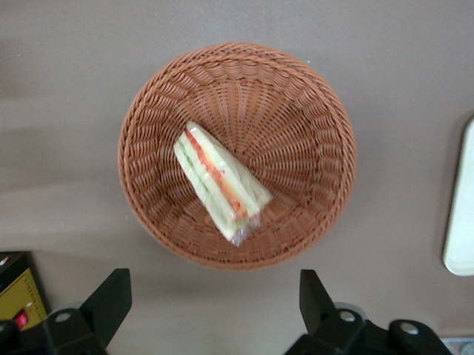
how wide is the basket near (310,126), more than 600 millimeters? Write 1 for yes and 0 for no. 0
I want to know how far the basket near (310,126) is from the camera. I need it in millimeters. 377 millimeters
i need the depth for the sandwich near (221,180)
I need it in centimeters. 31.7 centimeters
